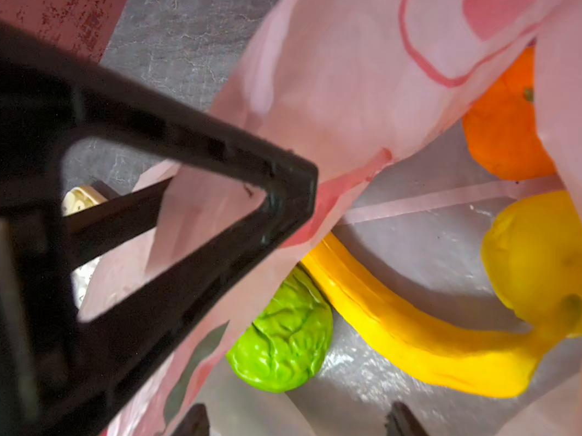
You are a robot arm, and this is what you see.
* **the spot at column 572, row 274 camera distance:** 0.148 m.
* **the spot at column 267, row 336 / the spot at column 191, row 34 distance:** 0.291 m.
* **extra depth of the spot at column 191, row 34 over the spot at column 267, row 336:** 0.156 m.
* **which farther the spot at column 532, row 234 or the spot at column 466, row 187:** The spot at column 466, row 187.
* **the spot at column 418, row 288 depth estimate:** 0.232 m.
